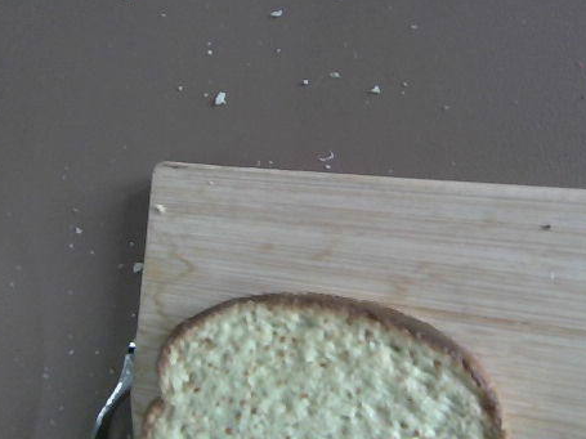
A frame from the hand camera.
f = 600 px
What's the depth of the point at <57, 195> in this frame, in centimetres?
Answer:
About 24.6 cm.
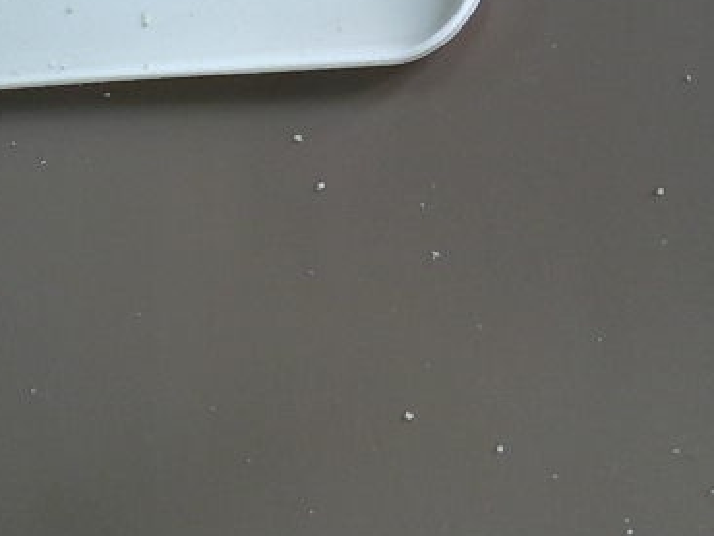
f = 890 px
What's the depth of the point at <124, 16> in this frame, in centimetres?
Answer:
About 36.4 cm.
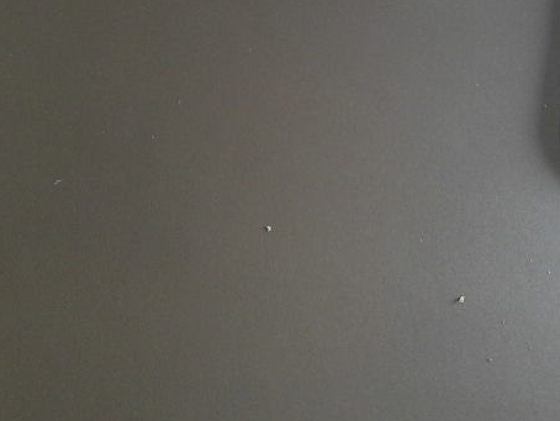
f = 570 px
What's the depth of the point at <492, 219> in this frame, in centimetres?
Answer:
About 32.1 cm.
